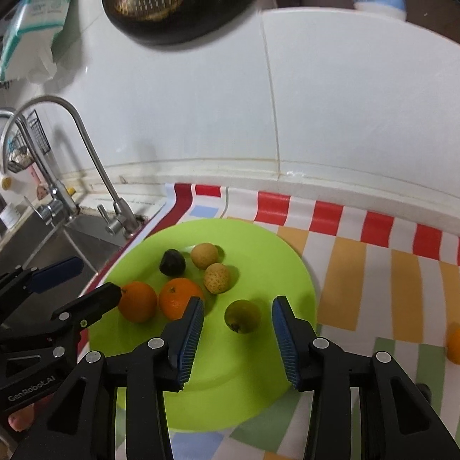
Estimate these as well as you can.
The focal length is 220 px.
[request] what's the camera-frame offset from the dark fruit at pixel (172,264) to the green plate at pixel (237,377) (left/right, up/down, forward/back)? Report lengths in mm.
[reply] 65 millimetres right, 77 millimetres down and 72 millimetres back
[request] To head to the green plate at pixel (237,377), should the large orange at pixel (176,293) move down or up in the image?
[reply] down
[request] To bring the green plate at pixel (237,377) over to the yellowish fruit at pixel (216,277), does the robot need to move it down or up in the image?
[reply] up
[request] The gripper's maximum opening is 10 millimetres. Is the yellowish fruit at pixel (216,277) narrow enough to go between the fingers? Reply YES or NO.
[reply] NO
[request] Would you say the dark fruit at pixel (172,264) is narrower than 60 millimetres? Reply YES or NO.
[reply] YES
